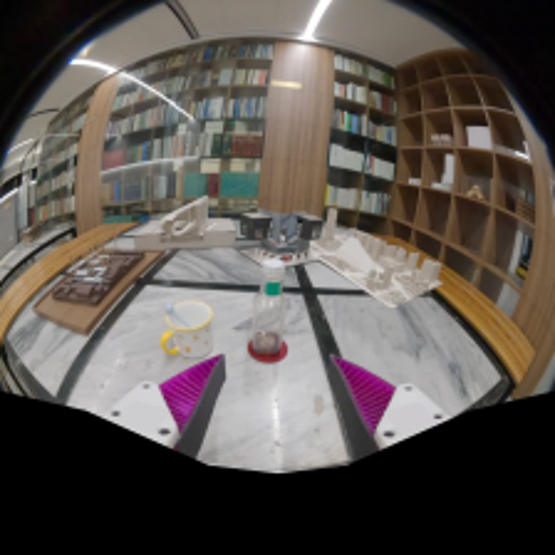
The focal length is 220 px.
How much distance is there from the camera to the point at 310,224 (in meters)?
0.897

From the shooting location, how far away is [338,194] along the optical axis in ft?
7.848

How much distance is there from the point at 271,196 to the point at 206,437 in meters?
2.387

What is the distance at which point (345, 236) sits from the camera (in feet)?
5.113

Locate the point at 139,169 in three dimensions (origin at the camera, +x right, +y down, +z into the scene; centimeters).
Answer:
(-173.9, -135.0, 205.8)

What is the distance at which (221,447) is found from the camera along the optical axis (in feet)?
0.805

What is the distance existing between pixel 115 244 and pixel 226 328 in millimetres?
1055

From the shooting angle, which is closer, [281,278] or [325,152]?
[281,278]

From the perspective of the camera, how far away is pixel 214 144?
2050mm

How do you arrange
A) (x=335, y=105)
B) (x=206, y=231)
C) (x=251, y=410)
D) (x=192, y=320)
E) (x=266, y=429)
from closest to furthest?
(x=266, y=429), (x=251, y=410), (x=192, y=320), (x=206, y=231), (x=335, y=105)

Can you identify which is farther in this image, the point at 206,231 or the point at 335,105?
the point at 335,105

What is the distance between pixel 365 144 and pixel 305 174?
1153 mm

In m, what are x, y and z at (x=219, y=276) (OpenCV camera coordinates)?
(-0.214, -0.002, 0.774)

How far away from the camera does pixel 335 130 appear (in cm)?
210.9

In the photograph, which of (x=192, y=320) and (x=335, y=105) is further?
(x=335, y=105)

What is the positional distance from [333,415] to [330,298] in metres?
0.425

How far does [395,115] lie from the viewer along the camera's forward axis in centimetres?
189.2

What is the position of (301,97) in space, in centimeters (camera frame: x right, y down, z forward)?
(26.5, -205.5, 182.8)

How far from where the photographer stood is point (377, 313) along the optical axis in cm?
63.2

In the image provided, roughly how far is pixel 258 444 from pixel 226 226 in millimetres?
1051

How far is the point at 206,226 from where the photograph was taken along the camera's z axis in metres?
1.101

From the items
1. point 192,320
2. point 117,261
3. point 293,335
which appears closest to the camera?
point 192,320

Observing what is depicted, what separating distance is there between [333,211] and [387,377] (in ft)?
3.717
